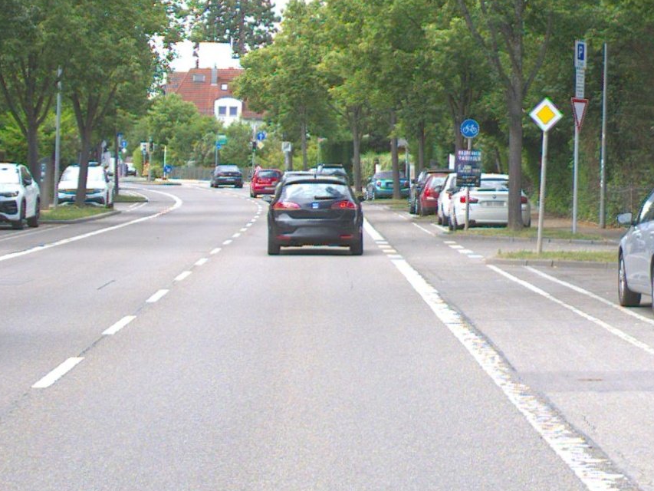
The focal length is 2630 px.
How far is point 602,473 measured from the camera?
13.4 meters

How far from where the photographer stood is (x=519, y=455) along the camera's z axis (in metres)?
14.4

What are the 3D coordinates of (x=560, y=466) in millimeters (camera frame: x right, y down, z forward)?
(1219, 1150, 13707)

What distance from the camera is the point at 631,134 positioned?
68.2m

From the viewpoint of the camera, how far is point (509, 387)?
1867 cm

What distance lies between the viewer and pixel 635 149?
6957 cm

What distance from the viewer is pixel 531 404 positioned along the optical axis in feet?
56.6

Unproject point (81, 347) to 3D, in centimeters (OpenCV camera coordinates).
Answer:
(-210, 87, 2263)

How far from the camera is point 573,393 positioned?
18156 mm

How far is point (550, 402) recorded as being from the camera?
17.7 metres

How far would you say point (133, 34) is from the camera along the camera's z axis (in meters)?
72.4
